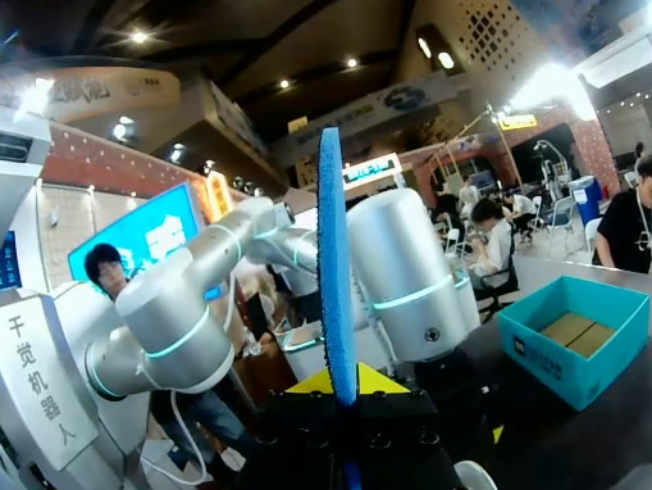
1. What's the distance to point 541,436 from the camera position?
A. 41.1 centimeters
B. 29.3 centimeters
B
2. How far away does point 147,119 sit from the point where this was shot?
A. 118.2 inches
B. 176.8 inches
A
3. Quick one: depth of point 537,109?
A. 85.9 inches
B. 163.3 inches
B
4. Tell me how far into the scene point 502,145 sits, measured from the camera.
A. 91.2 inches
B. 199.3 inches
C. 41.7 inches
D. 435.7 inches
B
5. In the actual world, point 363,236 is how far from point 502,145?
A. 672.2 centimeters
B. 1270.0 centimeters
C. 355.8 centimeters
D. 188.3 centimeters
A
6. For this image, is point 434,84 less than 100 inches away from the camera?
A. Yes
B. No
B
